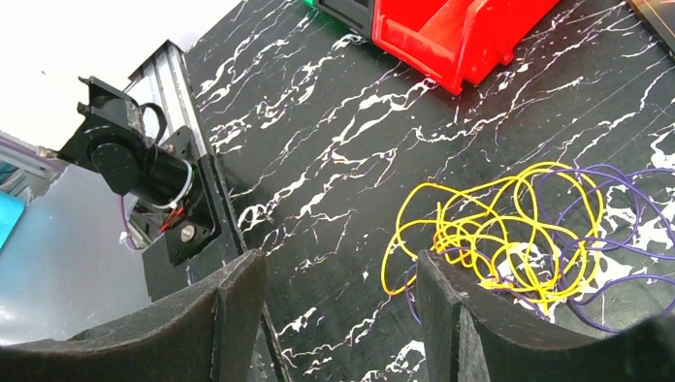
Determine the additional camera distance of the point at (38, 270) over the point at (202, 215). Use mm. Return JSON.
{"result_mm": 146}
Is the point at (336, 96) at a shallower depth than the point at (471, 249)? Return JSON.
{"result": false}
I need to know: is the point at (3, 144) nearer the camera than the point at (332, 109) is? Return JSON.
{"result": false}
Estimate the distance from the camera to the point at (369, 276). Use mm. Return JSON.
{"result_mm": 340}
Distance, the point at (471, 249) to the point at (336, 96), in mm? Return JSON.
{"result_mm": 232}
